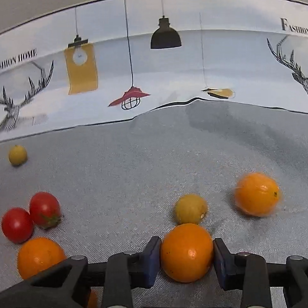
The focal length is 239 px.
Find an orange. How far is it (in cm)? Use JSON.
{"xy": [187, 253], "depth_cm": 12.0}
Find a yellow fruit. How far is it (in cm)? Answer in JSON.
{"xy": [191, 209], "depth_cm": 18.1}
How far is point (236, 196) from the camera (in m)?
0.192
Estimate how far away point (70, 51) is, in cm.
35.5
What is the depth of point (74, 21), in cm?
32.4
